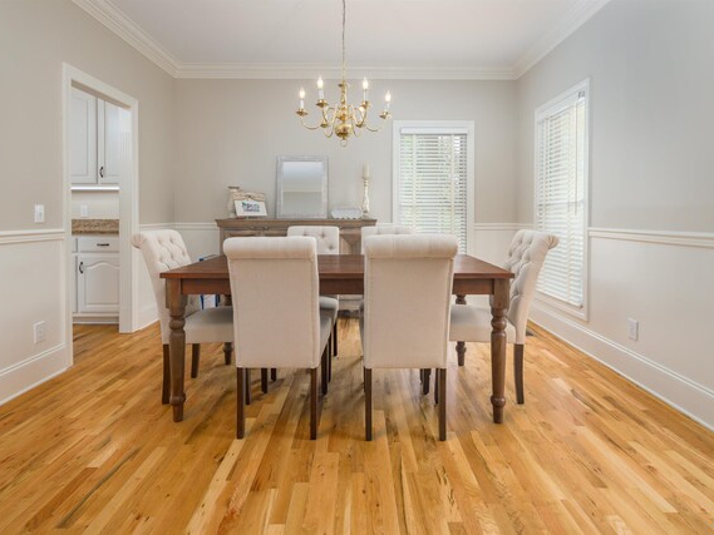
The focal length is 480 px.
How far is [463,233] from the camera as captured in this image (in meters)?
5.27

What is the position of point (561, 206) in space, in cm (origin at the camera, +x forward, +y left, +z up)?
(408, -176, 53)

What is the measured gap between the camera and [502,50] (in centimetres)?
457

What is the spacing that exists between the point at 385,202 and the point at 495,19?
6.67 feet

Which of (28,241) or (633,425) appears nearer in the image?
(633,425)

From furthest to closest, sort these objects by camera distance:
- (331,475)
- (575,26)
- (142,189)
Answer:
(142,189) → (575,26) → (331,475)

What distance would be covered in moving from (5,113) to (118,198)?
2008 millimetres

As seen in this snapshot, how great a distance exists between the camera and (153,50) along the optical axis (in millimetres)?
4478

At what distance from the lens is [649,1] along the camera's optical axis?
9.18 ft

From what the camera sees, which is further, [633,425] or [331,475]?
[633,425]

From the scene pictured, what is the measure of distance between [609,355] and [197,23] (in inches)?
161

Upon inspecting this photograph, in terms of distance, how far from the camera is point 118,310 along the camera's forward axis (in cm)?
448

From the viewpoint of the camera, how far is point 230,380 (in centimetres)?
302

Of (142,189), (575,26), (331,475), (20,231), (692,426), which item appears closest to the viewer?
(331,475)

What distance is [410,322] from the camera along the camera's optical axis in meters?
2.11

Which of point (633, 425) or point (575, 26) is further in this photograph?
point (575, 26)

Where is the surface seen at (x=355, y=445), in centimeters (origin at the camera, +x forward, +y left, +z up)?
(212, 0, -79)

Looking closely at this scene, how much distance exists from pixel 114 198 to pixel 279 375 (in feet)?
9.56

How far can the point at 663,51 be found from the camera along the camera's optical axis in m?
2.67

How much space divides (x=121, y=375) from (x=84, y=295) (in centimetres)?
178

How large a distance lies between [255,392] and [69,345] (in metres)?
1.45

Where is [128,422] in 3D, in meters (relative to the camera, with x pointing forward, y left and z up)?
(2.36, 1.12, -0.77)

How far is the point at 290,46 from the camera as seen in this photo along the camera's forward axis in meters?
4.49
